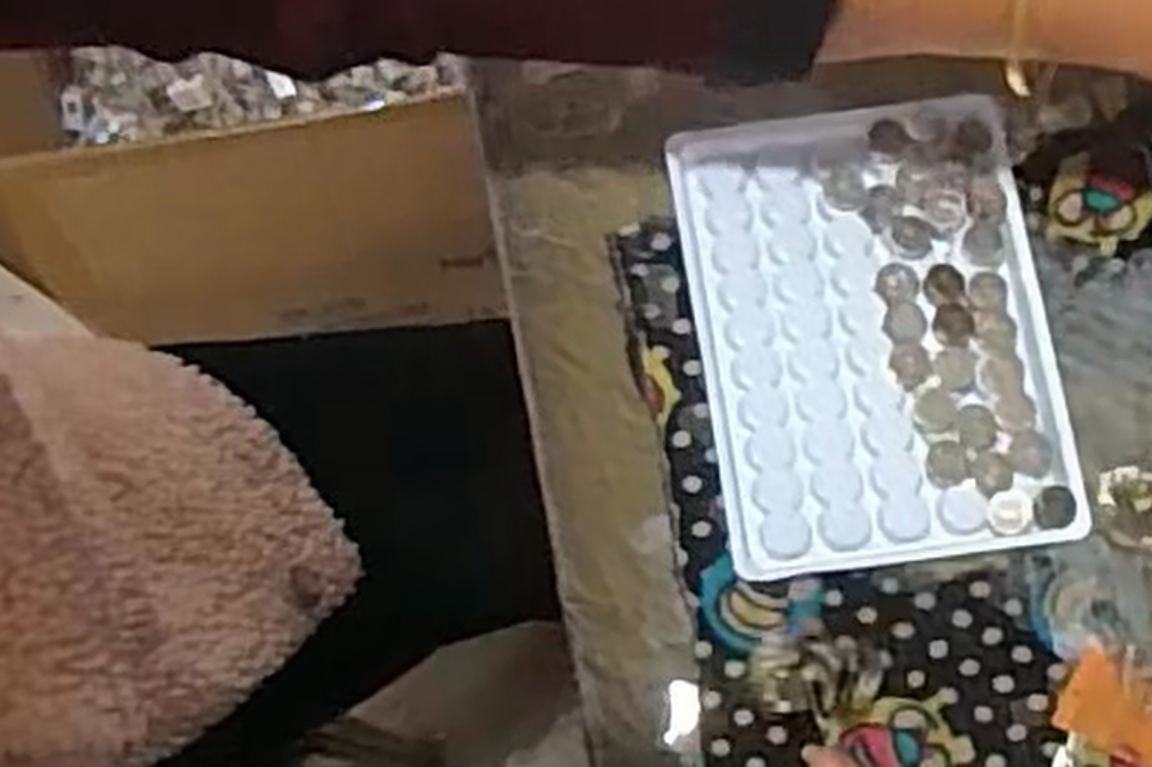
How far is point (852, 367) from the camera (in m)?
0.369
